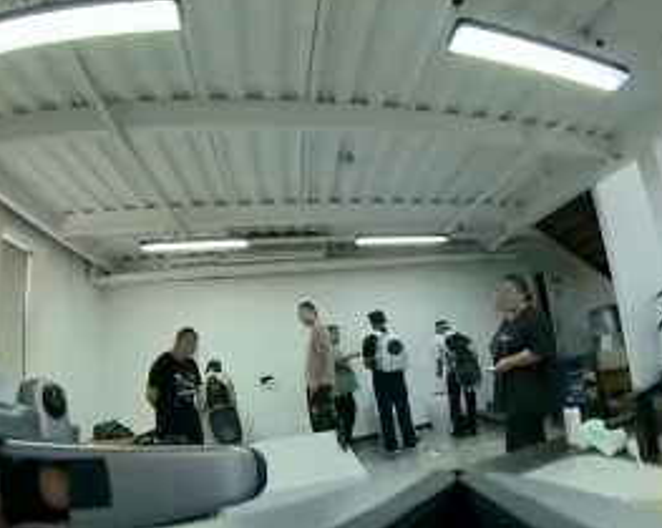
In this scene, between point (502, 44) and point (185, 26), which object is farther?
point (185, 26)

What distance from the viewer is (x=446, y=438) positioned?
13.852ft

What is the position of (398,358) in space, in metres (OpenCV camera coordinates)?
(0.777, 1.131, 4.414)

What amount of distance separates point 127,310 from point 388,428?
12.324 feet

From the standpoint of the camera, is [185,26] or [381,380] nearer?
[185,26]

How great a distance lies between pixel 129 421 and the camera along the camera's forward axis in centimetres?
475.7

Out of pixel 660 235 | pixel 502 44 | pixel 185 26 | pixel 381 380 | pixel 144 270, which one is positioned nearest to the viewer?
pixel 502 44

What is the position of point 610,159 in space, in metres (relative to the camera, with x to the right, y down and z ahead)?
(2.505, -1.042, 2.815)

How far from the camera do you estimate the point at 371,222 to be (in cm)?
427.7

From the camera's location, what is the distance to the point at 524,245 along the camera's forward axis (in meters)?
5.001

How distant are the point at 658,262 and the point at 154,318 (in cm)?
607.8

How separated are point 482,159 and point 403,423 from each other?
124.74 inches

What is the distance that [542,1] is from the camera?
1606 mm

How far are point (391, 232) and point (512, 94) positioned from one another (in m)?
2.453

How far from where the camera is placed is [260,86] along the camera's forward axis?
244.0cm

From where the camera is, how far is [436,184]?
389.3 centimetres

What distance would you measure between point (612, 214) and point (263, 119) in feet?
10.983

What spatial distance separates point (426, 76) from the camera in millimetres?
2315

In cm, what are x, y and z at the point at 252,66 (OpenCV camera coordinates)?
(-51.3, -117.6, 225.7)

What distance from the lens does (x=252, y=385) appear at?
492.5 centimetres

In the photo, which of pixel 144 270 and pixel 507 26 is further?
pixel 144 270

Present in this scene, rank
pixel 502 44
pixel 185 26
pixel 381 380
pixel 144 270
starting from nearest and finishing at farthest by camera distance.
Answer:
1. pixel 502 44
2. pixel 185 26
3. pixel 381 380
4. pixel 144 270

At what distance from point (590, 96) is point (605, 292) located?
11.955 feet
